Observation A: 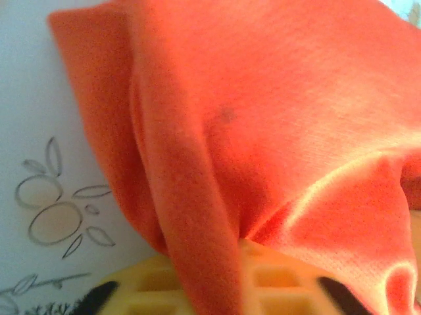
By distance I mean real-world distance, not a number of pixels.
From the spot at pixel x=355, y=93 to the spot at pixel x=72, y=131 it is 10 cm.
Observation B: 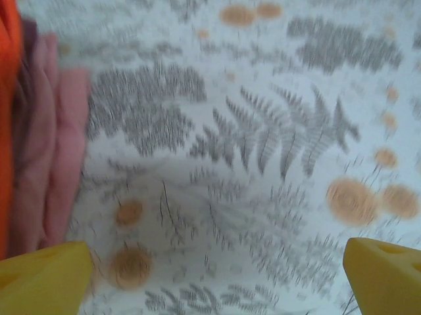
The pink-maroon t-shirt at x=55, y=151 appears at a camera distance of 19 cm.
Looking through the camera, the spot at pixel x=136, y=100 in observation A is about 7 cm away.
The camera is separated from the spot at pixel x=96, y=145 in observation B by 22 cm.
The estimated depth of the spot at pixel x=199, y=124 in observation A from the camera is 8 cm.
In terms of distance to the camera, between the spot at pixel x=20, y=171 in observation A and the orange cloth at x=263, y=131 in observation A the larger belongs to the orange cloth at x=263, y=131 in observation A.
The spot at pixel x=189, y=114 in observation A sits 7 cm from the camera.
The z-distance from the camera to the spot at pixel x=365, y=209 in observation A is 11 cm.
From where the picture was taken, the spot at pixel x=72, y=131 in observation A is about 7 cm away.
